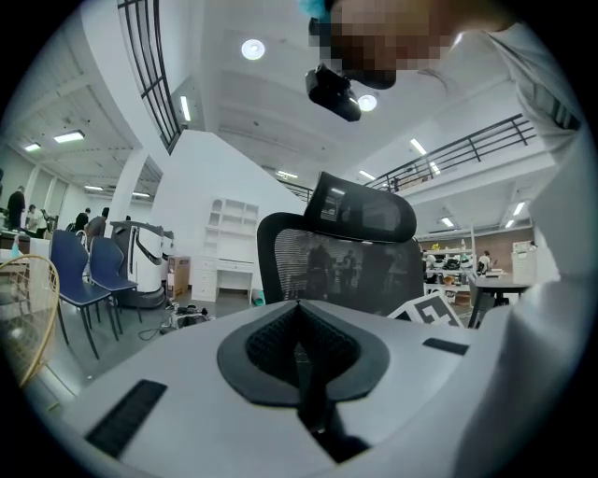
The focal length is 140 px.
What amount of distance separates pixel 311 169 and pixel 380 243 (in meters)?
7.88

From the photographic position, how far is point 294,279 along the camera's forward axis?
29.8 centimetres

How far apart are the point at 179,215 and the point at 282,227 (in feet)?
9.77

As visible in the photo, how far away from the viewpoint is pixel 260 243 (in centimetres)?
28.9

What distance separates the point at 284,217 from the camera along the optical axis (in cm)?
32.3

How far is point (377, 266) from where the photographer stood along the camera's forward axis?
0.35 m

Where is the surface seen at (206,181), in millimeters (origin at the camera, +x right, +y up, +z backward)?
(-1893, 1074, -2510)

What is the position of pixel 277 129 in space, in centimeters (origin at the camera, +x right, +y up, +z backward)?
(-85.9, 431.3, -500.5)

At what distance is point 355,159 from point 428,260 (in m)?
4.95

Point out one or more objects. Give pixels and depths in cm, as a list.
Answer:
- chair (345,252): 34.2 cm

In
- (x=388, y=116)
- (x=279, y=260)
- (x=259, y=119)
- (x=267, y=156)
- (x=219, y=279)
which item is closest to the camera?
(x=279, y=260)

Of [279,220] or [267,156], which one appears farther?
[267,156]

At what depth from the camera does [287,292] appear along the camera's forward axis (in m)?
0.29

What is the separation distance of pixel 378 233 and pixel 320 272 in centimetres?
19.7

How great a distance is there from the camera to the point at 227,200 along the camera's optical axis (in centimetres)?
260.0

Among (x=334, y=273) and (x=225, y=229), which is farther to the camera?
(x=225, y=229)

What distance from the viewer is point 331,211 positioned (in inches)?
12.82

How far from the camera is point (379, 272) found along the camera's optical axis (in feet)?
1.15
